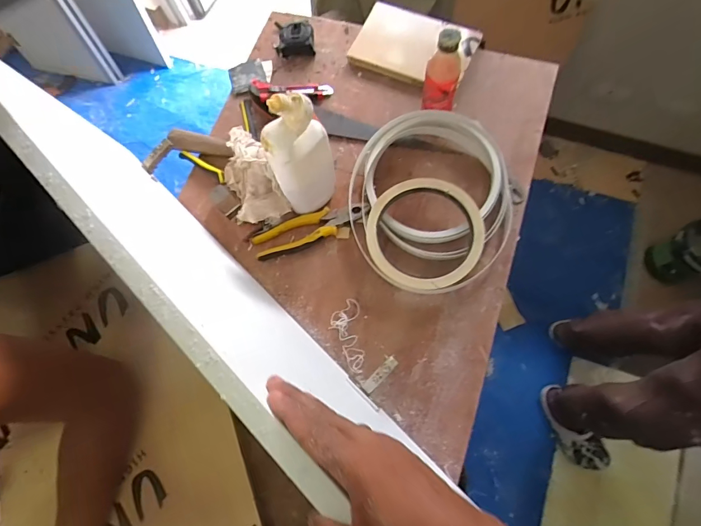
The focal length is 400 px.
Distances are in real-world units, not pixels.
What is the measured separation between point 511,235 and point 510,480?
3.019 ft

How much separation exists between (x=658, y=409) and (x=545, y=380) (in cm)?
55.4

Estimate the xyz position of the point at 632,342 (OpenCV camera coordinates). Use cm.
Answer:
(71.8, 20.2, 101.1)

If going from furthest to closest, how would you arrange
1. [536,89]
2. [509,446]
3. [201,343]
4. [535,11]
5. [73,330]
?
1. [509,446]
2. [535,11]
3. [536,89]
4. [73,330]
5. [201,343]

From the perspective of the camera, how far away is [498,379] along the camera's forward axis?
4.258 ft

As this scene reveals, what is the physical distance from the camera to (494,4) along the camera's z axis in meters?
1.214

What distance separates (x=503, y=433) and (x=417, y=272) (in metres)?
0.867

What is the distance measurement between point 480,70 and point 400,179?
31.1 centimetres

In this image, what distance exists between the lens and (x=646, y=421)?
0.775 metres

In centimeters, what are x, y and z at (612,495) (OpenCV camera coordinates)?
(76.6, 68.0, 116.2)

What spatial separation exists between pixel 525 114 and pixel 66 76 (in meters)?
2.060

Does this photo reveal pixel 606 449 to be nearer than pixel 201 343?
No

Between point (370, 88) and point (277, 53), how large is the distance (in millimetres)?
213

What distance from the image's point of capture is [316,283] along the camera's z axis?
0.675 m

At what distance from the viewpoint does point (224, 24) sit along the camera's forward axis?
1.890m

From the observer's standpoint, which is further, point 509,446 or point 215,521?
point 509,446

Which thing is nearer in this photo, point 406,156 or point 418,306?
point 418,306

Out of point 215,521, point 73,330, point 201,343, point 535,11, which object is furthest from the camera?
point 535,11

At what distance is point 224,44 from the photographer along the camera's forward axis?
1.845 m

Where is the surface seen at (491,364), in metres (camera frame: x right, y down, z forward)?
(0.469, 0.335, 1.319)

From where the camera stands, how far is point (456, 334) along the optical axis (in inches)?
25.04

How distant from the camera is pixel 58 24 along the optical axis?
5.091 feet

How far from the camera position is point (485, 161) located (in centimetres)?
69.3
